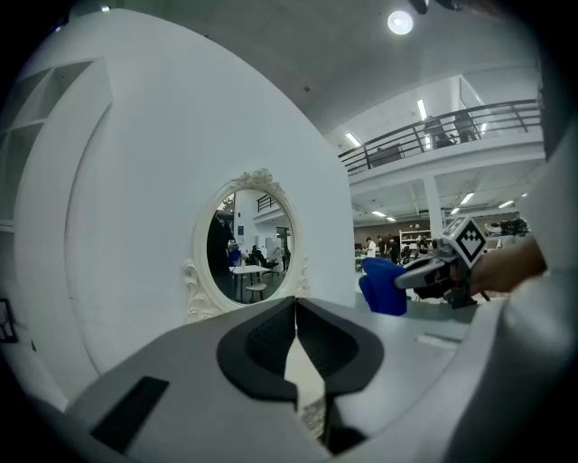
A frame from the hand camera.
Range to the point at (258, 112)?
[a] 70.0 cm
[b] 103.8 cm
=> a
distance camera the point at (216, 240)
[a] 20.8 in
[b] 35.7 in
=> a
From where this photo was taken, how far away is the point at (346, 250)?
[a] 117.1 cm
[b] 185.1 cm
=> a
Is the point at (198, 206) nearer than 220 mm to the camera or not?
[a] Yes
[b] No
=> b
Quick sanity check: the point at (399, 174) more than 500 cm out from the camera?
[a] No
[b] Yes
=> a
